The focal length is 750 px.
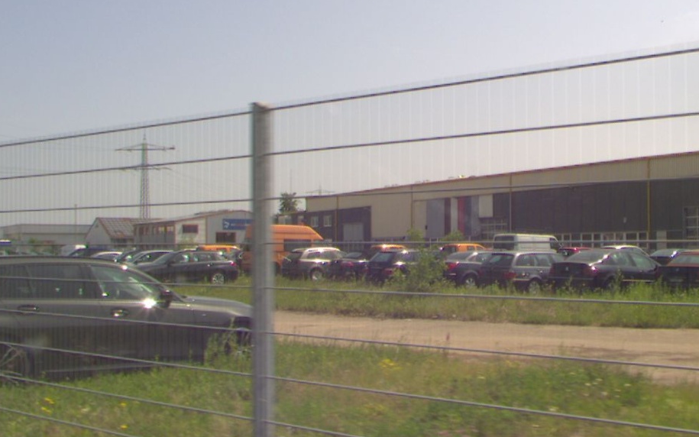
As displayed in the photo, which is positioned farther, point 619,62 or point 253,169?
point 253,169

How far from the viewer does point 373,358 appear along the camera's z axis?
387 inches

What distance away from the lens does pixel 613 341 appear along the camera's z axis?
44.0 ft

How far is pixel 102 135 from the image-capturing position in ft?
13.8

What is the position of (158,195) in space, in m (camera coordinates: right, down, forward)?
(-0.99, -0.11, 4.02)

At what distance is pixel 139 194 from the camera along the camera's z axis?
4061 mm

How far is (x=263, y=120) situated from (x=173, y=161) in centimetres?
62

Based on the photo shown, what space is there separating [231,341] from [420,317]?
31.4 ft

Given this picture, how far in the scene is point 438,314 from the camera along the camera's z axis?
17881mm

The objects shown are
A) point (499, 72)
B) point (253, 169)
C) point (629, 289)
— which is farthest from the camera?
point (629, 289)

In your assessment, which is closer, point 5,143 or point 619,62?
point 619,62

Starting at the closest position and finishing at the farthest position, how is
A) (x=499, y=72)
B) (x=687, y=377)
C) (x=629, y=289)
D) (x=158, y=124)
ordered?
(x=499, y=72), (x=158, y=124), (x=687, y=377), (x=629, y=289)

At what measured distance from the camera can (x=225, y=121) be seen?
12.0ft

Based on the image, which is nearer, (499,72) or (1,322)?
(499,72)

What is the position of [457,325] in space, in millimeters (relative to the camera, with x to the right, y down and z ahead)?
(2393, 2270, 16366)

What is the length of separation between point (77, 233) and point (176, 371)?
4.24 metres

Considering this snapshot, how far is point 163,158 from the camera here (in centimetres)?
388

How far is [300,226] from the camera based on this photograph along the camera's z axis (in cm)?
338

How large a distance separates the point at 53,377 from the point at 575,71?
738 centimetres

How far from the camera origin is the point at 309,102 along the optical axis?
11.0 ft

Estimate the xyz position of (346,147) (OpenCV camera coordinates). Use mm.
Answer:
(-8, -292, 3247)

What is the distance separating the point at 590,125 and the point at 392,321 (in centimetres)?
1523

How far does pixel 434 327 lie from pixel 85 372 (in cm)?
896
